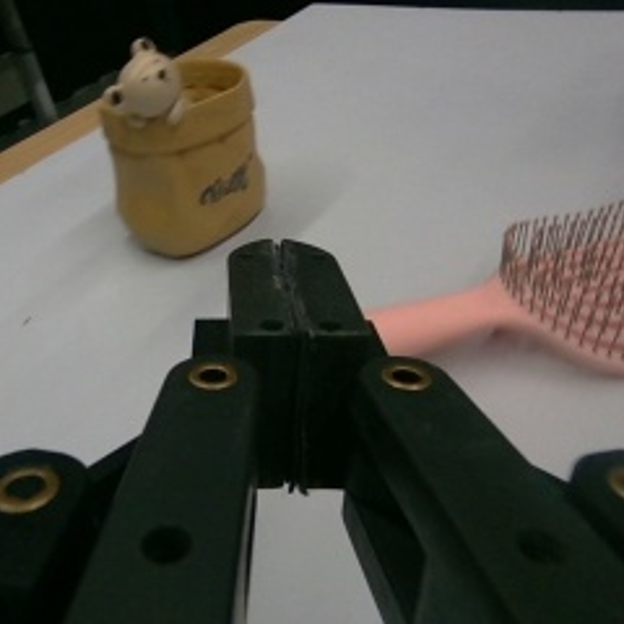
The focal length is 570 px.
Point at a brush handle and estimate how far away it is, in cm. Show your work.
Pixel: (425, 326)
Endpoints: (440, 298), (452, 343)
Size in the image = √((452 - 440)² + (343 - 298)²) = 47 px
True size ≈ 1.8 cm
Distance = focal length × true size / size in the image = 570 × 1.8 / 47 = 21.8 cm
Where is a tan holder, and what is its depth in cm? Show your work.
Pixel: (188, 165)
Endpoints: (116, 170), (254, 145)
Size in the image = √((254 - 116)² + (170 - 145)²) = 140 px
True size ≈ 7.2 cm
Distance = focal length × true size / size in the image = 570 × 7.2 / 140 = 29.3 cm
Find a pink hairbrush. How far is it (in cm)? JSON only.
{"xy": [617, 279], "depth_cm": 22.9}
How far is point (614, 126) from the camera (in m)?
0.344
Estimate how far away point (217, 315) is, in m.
0.267
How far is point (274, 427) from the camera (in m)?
0.085
